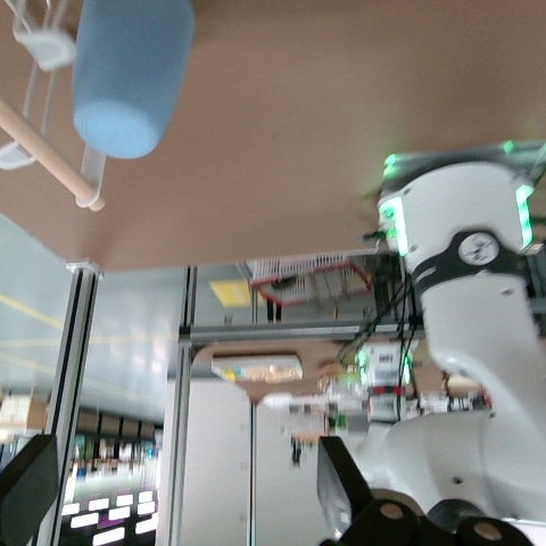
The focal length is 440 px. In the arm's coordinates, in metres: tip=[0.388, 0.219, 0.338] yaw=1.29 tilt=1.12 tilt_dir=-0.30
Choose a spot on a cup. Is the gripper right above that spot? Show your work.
Cup: pixel (130, 74)
Going straight down, the gripper lands: above the image
Gap right in the image ≈ -0.049 m
Gap up in the image ≈ -0.024 m
Image right, in the arm's axes = (cos(yaw), sin(yaw)) = (cos(1.29), sin(1.29)) = (0.277, 0.961)
Image up, in the arm's axes = (-sin(yaw), cos(yaw)) = (-0.961, 0.277)
Move = gap right × image right + gap up × image up = -0.049 × (0.277, 0.961) + (-0.024) × (-0.961, 0.277) = (0.009, -0.054) m
Goal = tip + move = (0.388, 0.219) + (0.009, -0.054) = (0.397, 0.165) m
Length of the move = √(0.009² + (-0.054)²) = 0.055 m
Lined up (within 0.02 m)? 0.055 ≥ 0.02, so no
